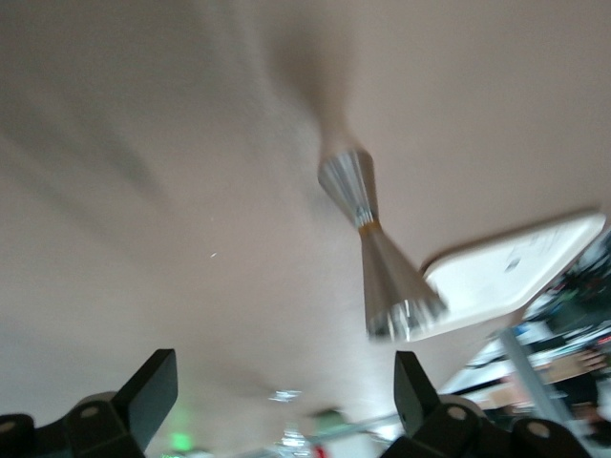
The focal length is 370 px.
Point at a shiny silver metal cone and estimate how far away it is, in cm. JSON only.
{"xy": [347, 174], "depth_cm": 25.3}
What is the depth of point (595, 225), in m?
0.427
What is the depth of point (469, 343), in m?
0.889
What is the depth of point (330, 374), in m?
0.778
